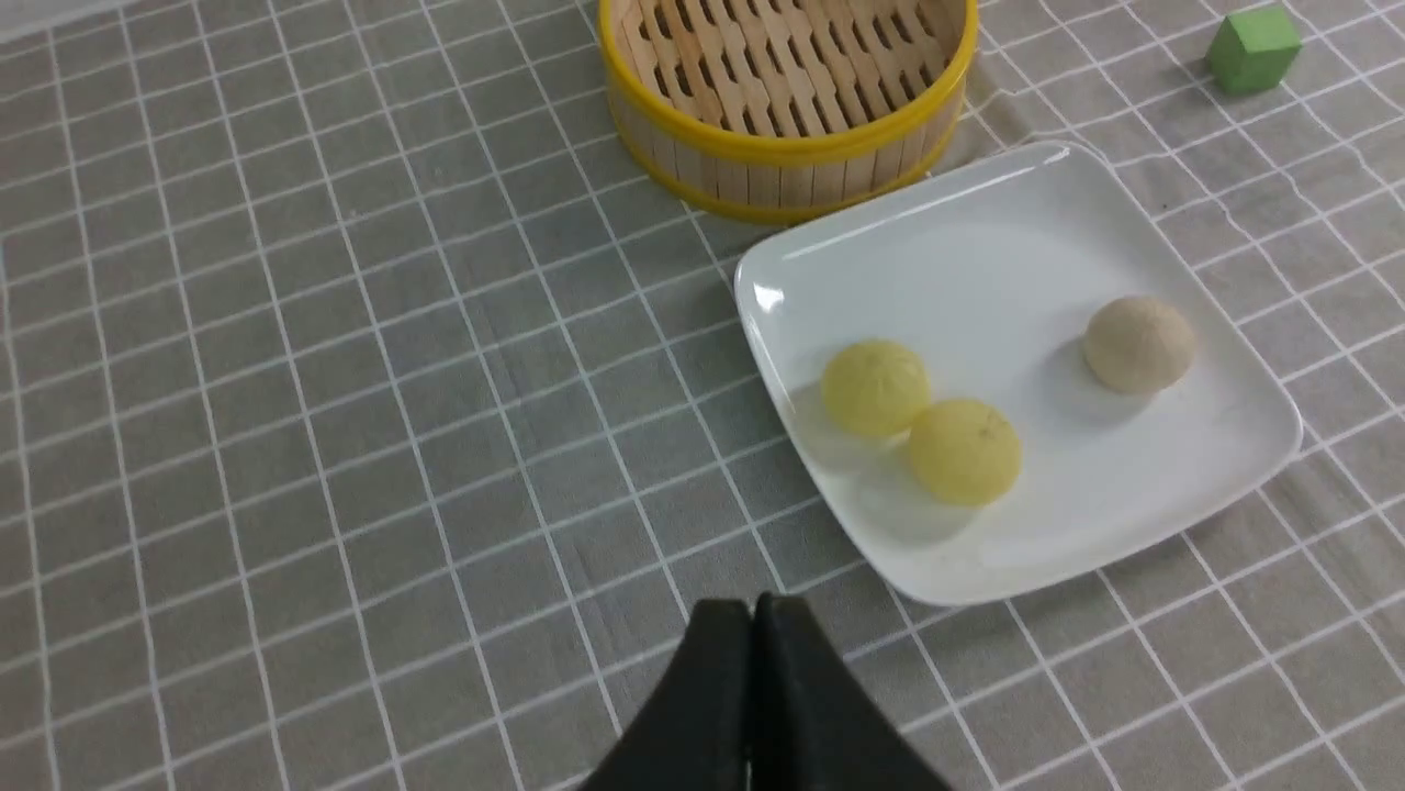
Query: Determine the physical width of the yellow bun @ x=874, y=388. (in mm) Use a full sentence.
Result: The width across the yellow bun @ x=874, y=388 works out to 51 millimetres.
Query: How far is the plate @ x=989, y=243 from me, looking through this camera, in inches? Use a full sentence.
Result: Looking through the camera, the plate @ x=989, y=243 is about 21.9 inches away.
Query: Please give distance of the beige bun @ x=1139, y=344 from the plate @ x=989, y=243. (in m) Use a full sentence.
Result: Between the beige bun @ x=1139, y=344 and the plate @ x=989, y=243, the distance is 0.109 metres.
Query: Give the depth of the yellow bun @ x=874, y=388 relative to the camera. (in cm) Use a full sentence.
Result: The distance between the lens and the yellow bun @ x=874, y=388 is 47.7 centimetres.
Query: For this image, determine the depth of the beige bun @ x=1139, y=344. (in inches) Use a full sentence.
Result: The distance between the lens and the beige bun @ x=1139, y=344 is 19.0 inches.
